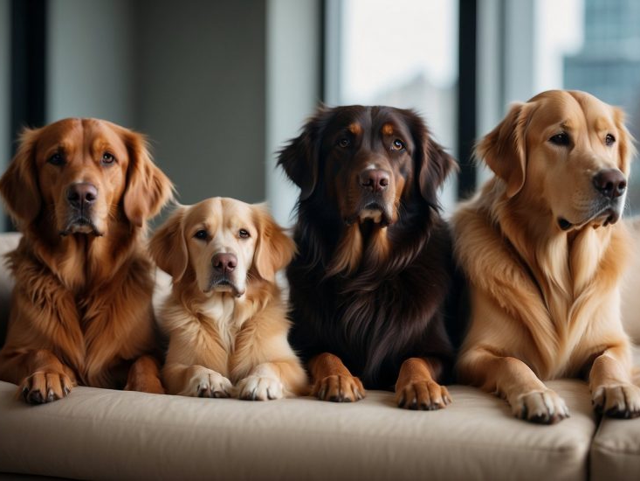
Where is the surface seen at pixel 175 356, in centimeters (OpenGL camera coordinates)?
(-44, -36, -221)

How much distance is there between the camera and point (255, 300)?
2290 millimetres

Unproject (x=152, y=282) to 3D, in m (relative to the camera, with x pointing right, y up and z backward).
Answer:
(-0.57, -0.14, -2.44)

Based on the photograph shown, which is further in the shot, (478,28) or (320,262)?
(478,28)

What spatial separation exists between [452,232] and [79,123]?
1.29 meters

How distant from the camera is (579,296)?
2.22 m

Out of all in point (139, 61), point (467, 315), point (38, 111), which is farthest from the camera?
point (139, 61)

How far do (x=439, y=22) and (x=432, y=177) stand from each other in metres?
3.06

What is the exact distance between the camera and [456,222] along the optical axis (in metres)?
2.46

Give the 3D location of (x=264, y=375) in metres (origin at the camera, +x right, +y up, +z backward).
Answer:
(-0.16, -0.38, -2.03)

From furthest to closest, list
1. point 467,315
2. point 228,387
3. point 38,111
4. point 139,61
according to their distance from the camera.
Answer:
point 139,61 > point 38,111 > point 467,315 > point 228,387

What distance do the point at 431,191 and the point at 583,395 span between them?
2.60 feet

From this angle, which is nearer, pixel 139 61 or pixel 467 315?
pixel 467 315

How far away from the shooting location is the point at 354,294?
230 cm

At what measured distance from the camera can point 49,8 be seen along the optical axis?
14.0 feet

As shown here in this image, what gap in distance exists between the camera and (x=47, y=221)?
2310mm

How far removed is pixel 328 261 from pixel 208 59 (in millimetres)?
3056

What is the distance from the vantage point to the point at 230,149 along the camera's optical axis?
4944mm

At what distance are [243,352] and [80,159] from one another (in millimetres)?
789

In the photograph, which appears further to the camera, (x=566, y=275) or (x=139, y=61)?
(x=139, y=61)

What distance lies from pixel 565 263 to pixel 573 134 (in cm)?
40

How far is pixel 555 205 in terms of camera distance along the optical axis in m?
2.13

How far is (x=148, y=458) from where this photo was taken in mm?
1815
